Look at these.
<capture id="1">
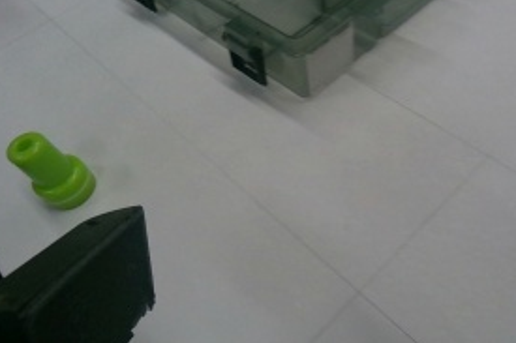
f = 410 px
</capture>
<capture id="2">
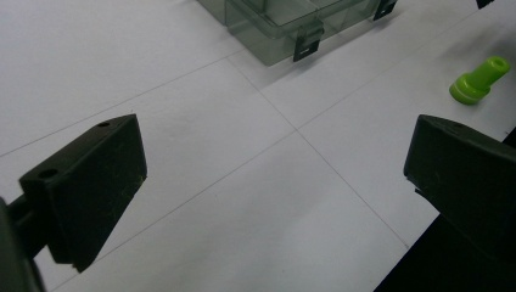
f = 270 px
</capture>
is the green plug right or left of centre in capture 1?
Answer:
left
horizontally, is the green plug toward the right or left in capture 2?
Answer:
right
